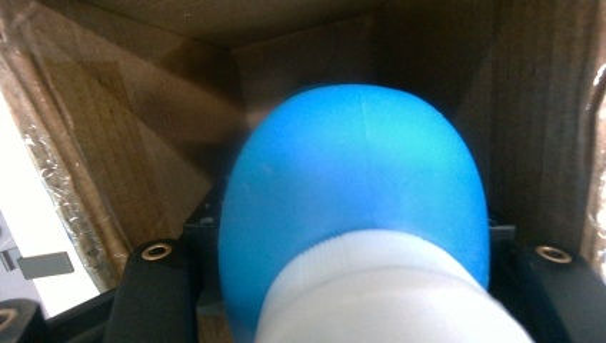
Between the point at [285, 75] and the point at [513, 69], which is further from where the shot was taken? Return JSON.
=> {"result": "point at [285, 75]"}
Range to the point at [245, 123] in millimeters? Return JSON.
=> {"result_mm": 203}
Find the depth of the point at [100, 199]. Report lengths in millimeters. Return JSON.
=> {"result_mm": 65}
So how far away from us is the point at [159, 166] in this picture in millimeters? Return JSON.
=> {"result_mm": 90}
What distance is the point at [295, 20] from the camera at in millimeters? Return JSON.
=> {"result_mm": 160}
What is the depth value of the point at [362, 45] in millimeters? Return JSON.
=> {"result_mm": 199}
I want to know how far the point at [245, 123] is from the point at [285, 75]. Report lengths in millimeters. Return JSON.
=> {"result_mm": 42}
